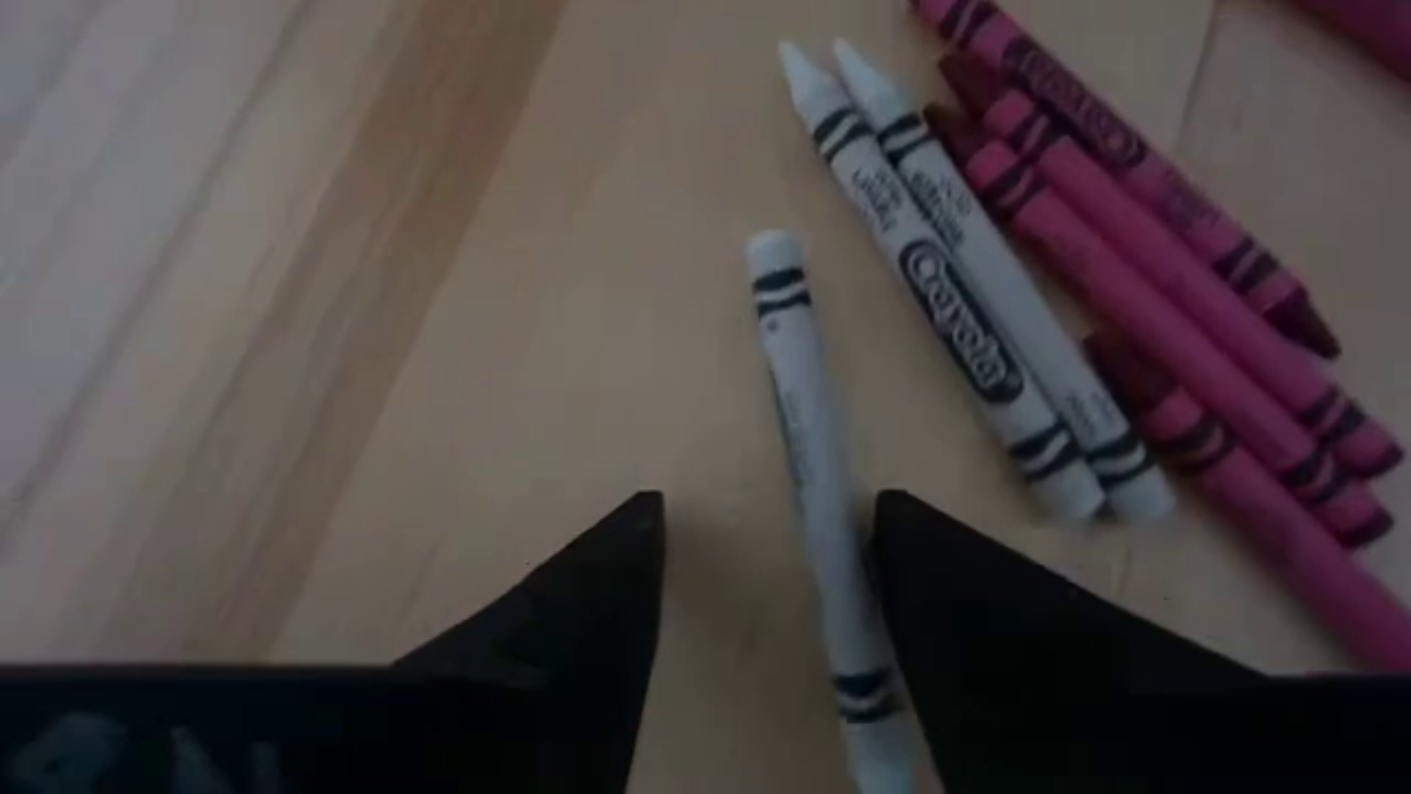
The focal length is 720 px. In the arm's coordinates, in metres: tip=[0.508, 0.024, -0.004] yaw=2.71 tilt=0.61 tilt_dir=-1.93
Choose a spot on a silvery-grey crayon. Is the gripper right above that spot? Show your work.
Silvery-grey crayon: pixel (1021, 417)
Going straight down, the gripper lands at: (776, 528)
Gap right in the image ~ 0.034 m
Gap up in the image ~ 0.015 m
Image right, in the arm's axes = (cos(yaw), sin(yaw)) = (cos(2.71), sin(2.71)) = (-0.908, 0.418)
Image up, in the arm's axes = (-sin(yaw), cos(yaw)) = (-0.418, -0.908)
Move = gap right * image right + gap up * image up = 0.034 * (-0.908, 0.418) + 0.015 * (-0.418, -0.908) = (-0.037, 0.001) m
Goal = tip + move = (0.508, 0.024) + (-0.037, 0.001) = (0.471, 0.025) m
Length of the move = sqrt((-0.037)**2 + 0.001**2) = 0.037 m
Lined up (within 0.02 m)? 0.037 >= 0.02, so no
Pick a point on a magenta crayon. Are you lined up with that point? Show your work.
Magenta crayon: pixel (1251, 263)
Going straight down, the gripper lands at: (776, 528)
Gap right in the image ~ 0.068 m
Gap up in the image ~ 0.036 m
Image right, in the arm's axes = (cos(yaw), sin(yaw)) = (cos(2.71), sin(2.71)) = (-0.908, 0.418)
Image up, in the arm's axes = (-sin(yaw), cos(yaw)) = (-0.418, -0.908)
Move = gap right * image right + gap up * image up = 0.068 * (-0.908, 0.418) + 0.036 * (-0.418, -0.908) = (-0.077, -0.004) m
Goal = tip + move = (0.508, 0.024) + (-0.077, -0.004) = (0.431, 0.020) m
Length of the move = sqrt((-0.077)**2 + (-0.004)**2) = 0.077 m
Lined up (within 0.02 m)? 0.077 >= 0.02, so no
